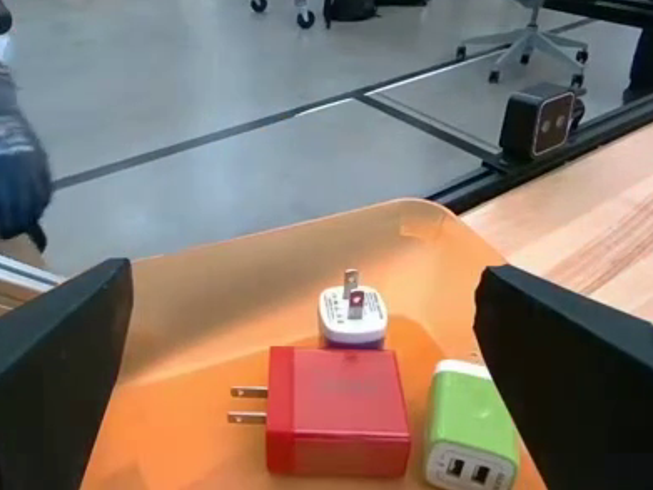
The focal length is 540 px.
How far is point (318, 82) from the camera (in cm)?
283.6
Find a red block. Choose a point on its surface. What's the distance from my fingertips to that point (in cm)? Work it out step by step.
Where the fingertips would meet: pixel (307, 280), depth ≈ 10.9 cm
Red block: pixel (336, 428), depth ≈ 20.3 cm
Ahead = object depth − fingertip depth = 20.3 − 10.9 = 9.4 cm
Right of the fingertips ≈ 2.0 cm
Down from the fingertips ≈ 7.2 cm
Straight-line distance = √(ahead² + right² + down²) = √(9.4² + 2.0² + 7.2²) = 12.0 cm
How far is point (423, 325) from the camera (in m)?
0.283
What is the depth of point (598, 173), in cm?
40.8
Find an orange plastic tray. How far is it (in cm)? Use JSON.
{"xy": [226, 295], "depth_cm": 25.5}
